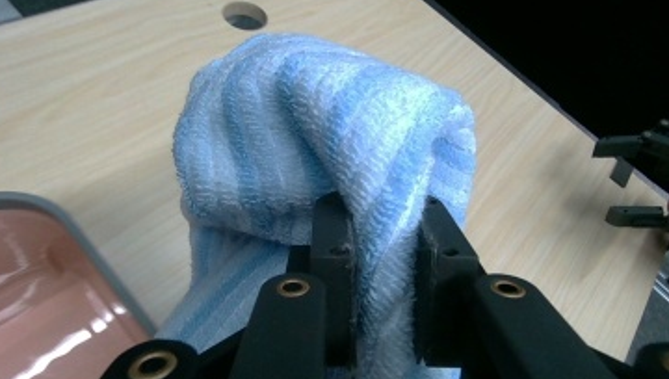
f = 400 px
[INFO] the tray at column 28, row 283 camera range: 0.260 meters
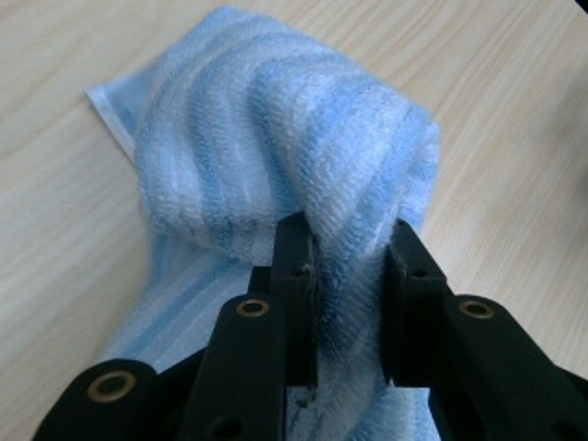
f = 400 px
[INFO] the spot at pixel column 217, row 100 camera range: 0.100 meters
